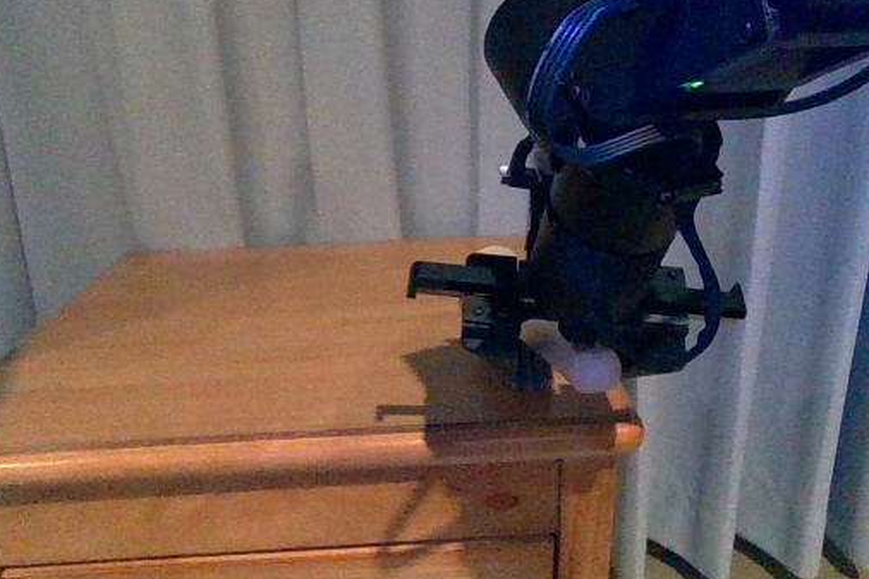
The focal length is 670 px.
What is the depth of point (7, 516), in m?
0.46
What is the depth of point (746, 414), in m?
0.83
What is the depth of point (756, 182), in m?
0.76
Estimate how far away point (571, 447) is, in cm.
44.1
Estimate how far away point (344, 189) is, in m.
0.83
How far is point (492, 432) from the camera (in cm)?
43.2
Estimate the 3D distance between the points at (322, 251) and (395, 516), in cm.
43.5
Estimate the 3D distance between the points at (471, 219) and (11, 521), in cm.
53.4
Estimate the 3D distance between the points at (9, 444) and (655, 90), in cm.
45.0
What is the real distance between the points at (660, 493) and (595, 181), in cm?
83.9
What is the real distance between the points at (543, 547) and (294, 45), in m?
0.56
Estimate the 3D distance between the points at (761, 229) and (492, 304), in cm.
53.5
